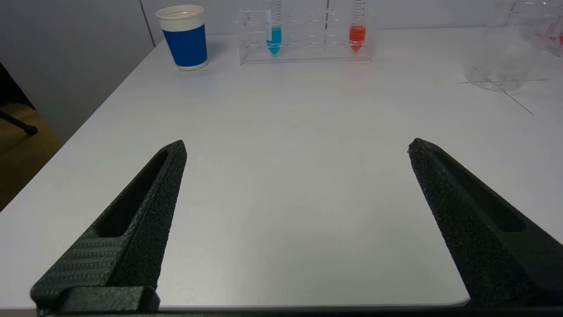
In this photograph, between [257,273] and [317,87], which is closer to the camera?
[257,273]

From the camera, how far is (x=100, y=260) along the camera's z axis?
6.7 centimetres

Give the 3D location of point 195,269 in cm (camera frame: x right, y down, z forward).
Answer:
(-6.8, 9.3, 23.3)

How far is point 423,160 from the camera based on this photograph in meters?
0.111

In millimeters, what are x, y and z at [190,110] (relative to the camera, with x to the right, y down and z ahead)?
(-128, -67, 414)

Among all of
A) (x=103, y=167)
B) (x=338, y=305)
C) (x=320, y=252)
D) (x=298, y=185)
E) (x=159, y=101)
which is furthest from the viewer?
(x=159, y=101)

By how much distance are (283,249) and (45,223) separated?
23.6 centimetres

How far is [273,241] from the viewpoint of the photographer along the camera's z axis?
0.249 m

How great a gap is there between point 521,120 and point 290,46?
15.33 inches

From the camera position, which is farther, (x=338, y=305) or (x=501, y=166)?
(x=501, y=166)

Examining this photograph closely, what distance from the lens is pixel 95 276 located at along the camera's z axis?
63mm

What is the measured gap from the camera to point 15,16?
2.258 feet

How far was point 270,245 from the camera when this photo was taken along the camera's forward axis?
0.246 m

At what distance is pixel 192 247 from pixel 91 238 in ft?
0.615

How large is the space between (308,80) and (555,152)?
1.078 ft

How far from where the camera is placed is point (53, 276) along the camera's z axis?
0.208 ft

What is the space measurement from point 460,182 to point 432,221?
0.189 meters

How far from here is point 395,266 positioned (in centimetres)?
22.7

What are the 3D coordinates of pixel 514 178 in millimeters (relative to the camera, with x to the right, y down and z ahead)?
(248, 23, 294)

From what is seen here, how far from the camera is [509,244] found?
0.070m

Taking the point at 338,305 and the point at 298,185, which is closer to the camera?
the point at 338,305

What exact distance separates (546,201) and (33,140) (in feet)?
7.344

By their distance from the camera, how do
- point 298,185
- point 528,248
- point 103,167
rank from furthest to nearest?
point 103,167 > point 298,185 > point 528,248
